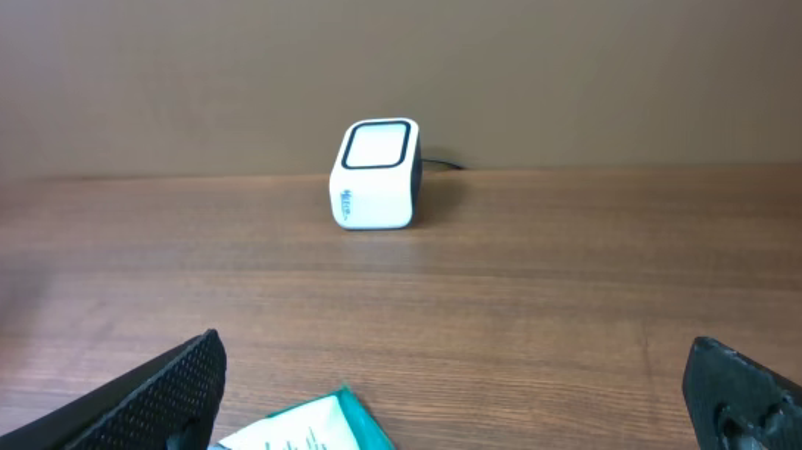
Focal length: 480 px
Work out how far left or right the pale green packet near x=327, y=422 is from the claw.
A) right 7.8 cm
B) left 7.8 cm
B
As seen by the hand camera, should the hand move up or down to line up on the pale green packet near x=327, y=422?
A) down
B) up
A
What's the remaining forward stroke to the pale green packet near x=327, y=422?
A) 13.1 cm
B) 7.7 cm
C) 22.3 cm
A
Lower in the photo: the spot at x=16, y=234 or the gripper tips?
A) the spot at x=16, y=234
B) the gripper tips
B
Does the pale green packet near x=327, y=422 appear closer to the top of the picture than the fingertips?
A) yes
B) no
B
